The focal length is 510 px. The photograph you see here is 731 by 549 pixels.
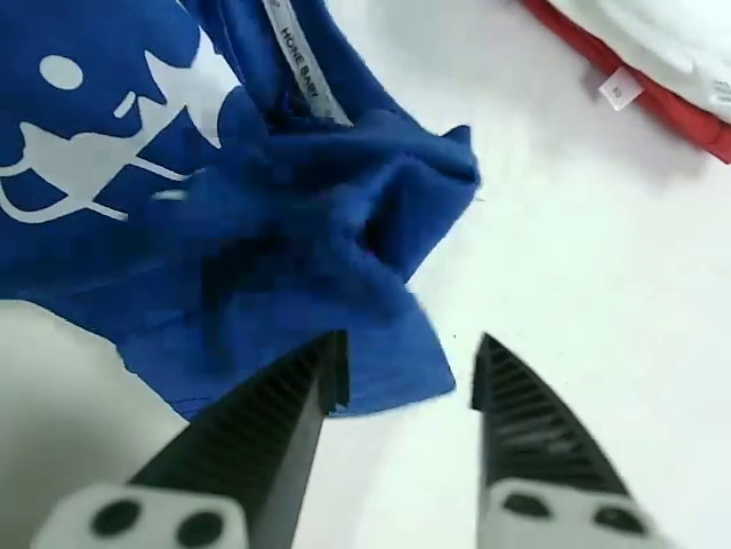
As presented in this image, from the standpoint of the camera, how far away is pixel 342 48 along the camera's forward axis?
199mm

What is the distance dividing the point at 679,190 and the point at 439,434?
162mm

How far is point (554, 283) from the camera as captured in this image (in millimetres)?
235

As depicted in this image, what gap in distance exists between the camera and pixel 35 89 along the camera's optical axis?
177 mm

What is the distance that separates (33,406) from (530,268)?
0.674 ft

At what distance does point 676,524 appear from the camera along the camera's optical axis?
25.9 centimetres

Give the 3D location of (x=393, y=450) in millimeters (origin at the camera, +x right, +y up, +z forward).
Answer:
(7, -75, 222)

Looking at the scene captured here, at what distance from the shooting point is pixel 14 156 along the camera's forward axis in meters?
0.179

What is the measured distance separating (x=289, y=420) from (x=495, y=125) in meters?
0.171

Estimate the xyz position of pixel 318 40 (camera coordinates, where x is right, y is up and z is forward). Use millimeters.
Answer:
(-23, 89, 197)

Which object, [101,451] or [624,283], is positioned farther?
[624,283]

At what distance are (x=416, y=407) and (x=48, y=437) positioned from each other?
141 millimetres

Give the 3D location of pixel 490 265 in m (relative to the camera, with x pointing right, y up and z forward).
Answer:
(0.050, 0.004, 0.228)

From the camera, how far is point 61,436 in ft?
0.624

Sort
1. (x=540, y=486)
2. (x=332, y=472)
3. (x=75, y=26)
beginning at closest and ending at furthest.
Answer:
(x=540, y=486)
(x=75, y=26)
(x=332, y=472)

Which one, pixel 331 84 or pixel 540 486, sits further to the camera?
pixel 331 84

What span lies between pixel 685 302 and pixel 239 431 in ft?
0.775

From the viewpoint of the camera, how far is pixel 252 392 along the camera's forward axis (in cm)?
10.4

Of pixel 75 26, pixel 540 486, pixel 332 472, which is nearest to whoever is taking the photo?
pixel 540 486

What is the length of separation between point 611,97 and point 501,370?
16.5 centimetres

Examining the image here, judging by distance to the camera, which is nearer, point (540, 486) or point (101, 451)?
point (540, 486)

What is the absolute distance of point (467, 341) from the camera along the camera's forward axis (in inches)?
8.96

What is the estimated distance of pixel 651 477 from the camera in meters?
0.254
